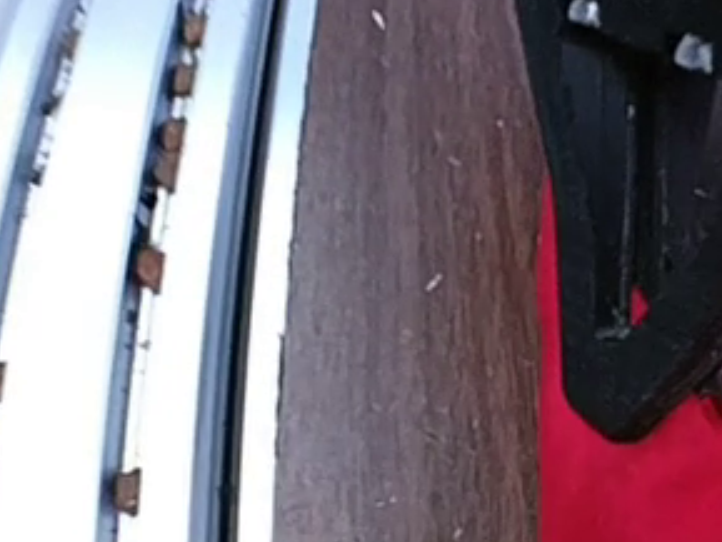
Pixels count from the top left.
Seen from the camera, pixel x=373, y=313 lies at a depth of 0.160 meters.
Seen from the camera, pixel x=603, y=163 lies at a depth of 0.122 meters.
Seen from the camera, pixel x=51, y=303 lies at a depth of 0.160 meters.
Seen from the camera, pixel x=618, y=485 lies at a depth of 0.124 meters.
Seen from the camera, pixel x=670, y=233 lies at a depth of 0.130 meters.
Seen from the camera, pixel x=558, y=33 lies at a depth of 0.116 meters.
